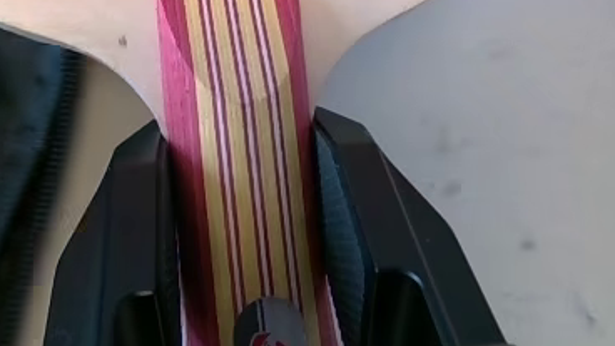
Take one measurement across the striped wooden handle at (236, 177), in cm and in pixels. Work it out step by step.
True size ≈ 2.4 cm
Opposite edges: (178, 183), (313, 171)
Size in pixels = √((313 − 178)² + (183 − 171)²) = 136 px
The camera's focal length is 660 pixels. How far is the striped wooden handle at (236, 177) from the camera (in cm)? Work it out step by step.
Depth = focal length × true size ÷ size in pixels = 660 × 2.4 ÷ 136 = 11.6 cm
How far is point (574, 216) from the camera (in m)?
0.195
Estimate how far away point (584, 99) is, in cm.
20.5
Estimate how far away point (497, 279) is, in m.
0.186
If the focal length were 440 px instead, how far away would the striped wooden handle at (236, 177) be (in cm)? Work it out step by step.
Depth = focal length × true size ÷ size in pixels = 440 × 2.4 ÷ 136 = 7.8 cm
